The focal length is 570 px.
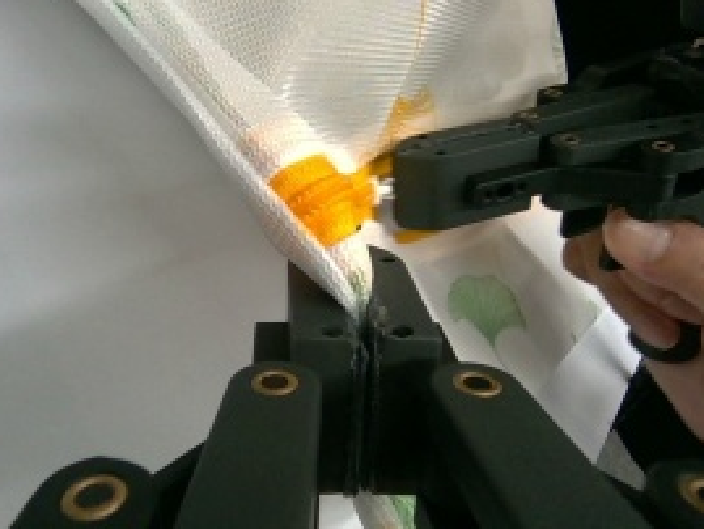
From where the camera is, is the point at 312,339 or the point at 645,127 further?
the point at 645,127

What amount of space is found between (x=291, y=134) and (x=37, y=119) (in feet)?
0.277

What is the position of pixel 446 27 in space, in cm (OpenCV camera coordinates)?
(2.9, -7.5, 18.1)

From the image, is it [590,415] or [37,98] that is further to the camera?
[590,415]

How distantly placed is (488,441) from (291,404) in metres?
0.022

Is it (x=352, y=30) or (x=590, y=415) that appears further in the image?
(x=590, y=415)

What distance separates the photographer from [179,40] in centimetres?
8.7

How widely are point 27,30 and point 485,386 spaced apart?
15.1 cm

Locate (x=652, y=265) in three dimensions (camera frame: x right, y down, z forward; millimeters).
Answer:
(85, 0, 171)

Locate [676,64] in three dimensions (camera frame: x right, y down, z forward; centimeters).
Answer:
(9.7, -6.0, 18.0)

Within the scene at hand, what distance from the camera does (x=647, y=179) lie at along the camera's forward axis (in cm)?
15.0

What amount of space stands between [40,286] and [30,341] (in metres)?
0.013

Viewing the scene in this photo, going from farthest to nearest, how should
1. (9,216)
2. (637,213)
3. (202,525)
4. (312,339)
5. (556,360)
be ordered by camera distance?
1. (556,360)
2. (637,213)
3. (9,216)
4. (312,339)
5. (202,525)

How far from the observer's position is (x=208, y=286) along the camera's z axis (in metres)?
0.156

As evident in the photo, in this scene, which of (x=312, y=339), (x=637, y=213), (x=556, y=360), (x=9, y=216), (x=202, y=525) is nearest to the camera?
(x=202, y=525)

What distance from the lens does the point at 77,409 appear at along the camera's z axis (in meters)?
0.119

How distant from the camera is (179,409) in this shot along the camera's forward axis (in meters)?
0.135

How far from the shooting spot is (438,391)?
0.072m

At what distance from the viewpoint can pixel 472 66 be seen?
0.638 ft

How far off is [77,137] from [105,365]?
0.063 m

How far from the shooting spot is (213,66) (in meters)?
0.090

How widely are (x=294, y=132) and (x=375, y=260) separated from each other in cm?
2.8

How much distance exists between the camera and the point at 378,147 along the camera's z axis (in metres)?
0.181
